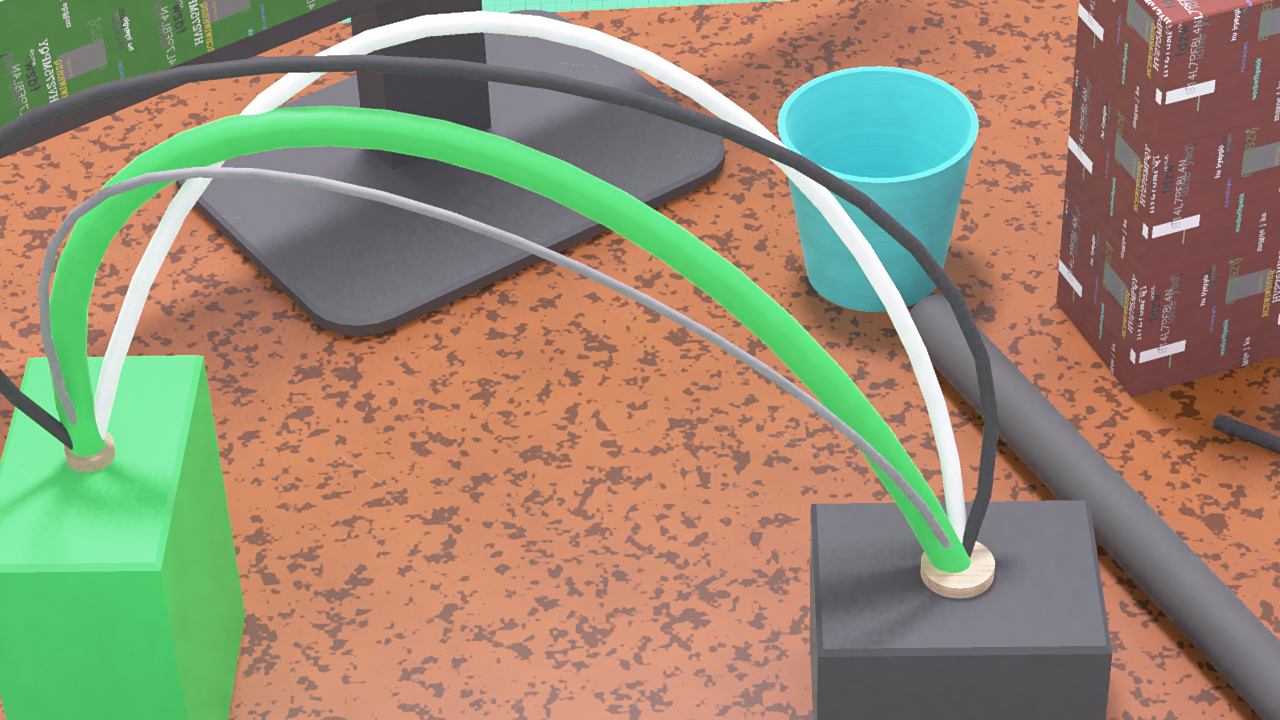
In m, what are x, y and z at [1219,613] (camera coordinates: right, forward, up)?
(0.218, 1.111, -0.095)

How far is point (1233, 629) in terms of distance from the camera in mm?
1104

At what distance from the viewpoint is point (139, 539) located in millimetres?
997

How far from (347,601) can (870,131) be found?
1.076ft

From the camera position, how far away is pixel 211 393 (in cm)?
126.6

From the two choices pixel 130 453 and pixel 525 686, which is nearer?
pixel 130 453

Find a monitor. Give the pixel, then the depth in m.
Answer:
(346, 237), 1.331 m

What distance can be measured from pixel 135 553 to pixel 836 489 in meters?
0.330

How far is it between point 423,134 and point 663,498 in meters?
0.281

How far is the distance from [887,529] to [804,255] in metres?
0.248

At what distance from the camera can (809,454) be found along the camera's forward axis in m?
1.224

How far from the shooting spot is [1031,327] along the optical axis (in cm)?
128.3

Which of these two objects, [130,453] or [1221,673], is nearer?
[130,453]

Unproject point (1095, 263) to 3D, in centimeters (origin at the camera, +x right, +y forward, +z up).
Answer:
(19.2, 124.5, 4.1)

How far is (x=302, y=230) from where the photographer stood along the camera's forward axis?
1336 mm

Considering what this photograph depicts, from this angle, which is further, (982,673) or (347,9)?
(347,9)

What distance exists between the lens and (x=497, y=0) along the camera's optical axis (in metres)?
3.023

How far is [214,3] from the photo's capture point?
1245mm
